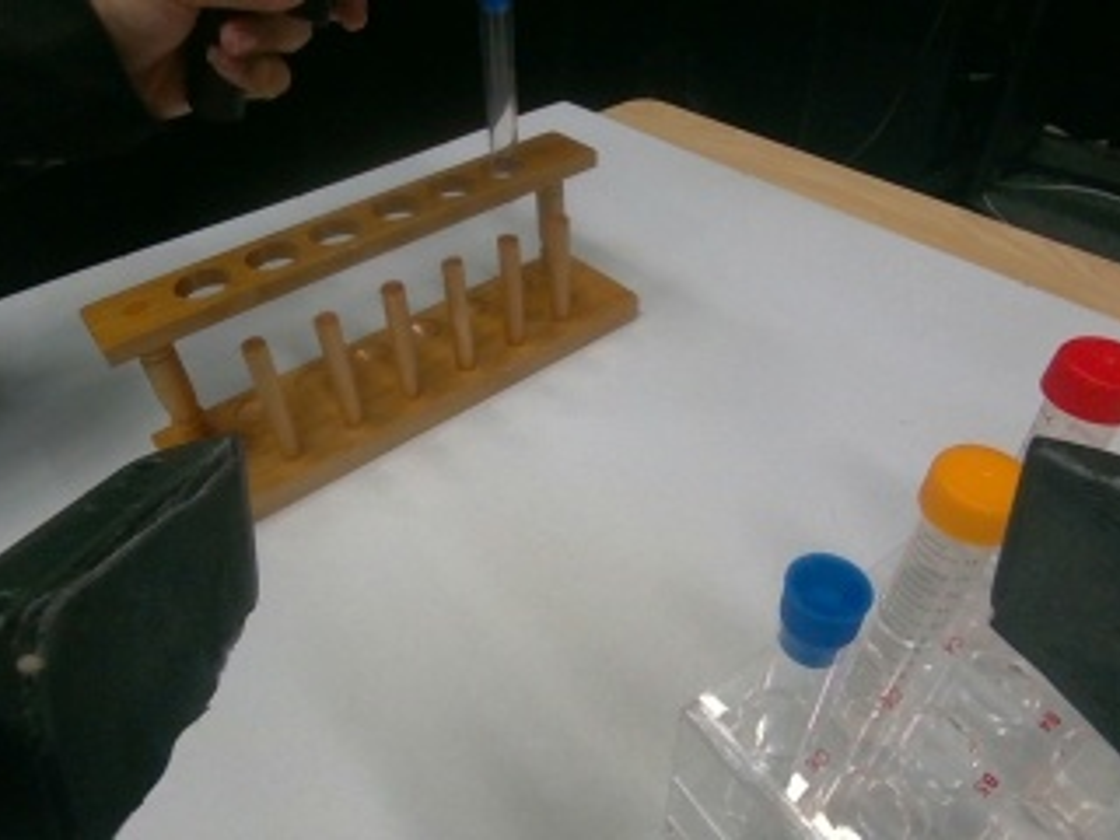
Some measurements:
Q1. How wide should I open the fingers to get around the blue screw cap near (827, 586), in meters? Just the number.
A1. 0.015

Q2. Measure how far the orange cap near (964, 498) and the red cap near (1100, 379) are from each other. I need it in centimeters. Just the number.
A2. 4.9

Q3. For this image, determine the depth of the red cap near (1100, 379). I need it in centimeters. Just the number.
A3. 17.0

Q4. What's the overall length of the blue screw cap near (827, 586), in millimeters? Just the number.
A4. 21

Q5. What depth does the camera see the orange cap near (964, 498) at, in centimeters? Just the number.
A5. 15.6

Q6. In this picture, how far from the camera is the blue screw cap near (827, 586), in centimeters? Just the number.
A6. 14.6

